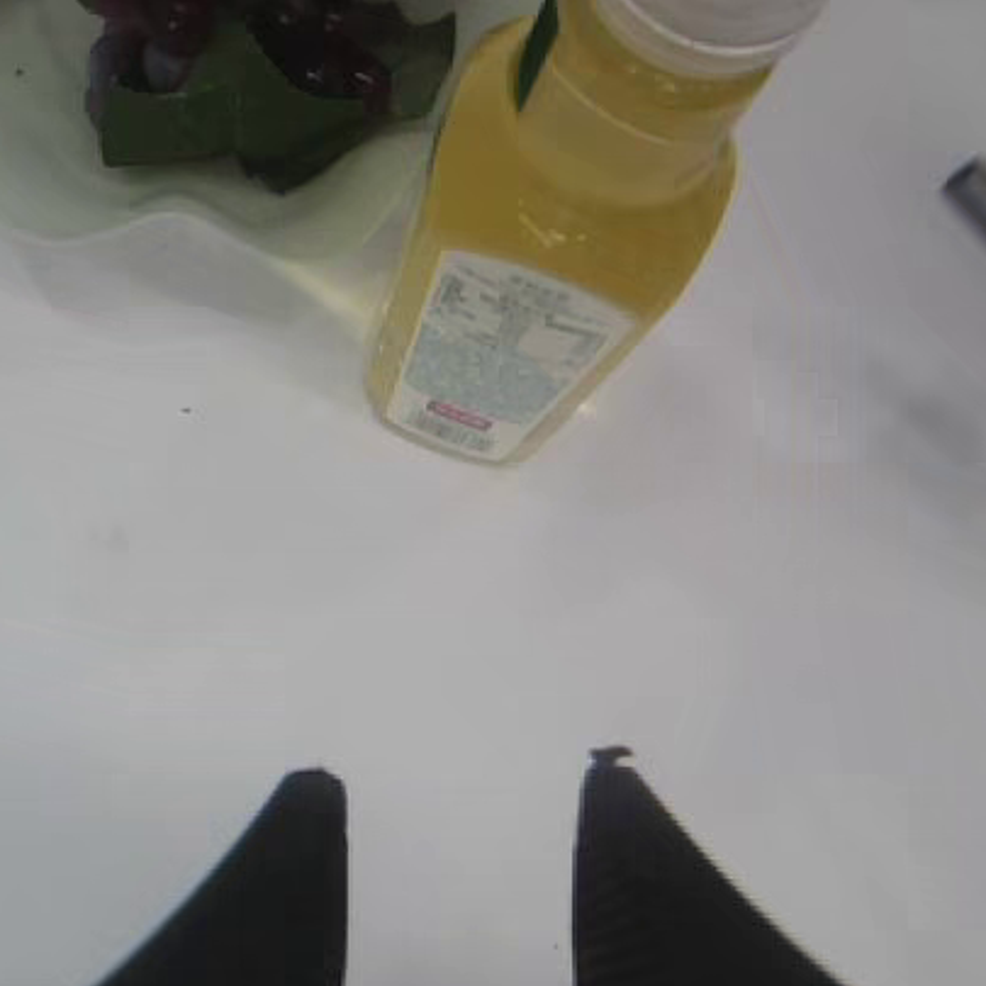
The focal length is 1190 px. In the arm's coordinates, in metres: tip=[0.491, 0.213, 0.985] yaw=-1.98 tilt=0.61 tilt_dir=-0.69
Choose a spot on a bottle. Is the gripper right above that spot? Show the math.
Bottle: pixel (578, 191)
Where the gripper would land: (302, 818)
Offset right in the image ≈ 0.036 m
Offset up in the image ≈ 0.117 m
Image right, in the arm's axes = (cos(yaw), sin(yaw)) = (cos(-1.98), sin(-1.98)) = (-0.398, -0.917)
Image up, in the arm's axes = (-sin(yaw), cos(yaw)) = (0.917, -0.398)
Move = offset right × image right + offset up × image up = 0.036 × (-0.398, -0.917) + 0.117 × (0.917, -0.398) = (0.093, -0.080) m
Goal = tip + move = (0.491, 0.213) + (0.093, -0.080) = (0.584, 0.133) m
Length of the move = √(0.093² + (-0.080)²) = 0.123 m
Lined up (within 0.02 m)? 0.123 ≥ 0.02, so no
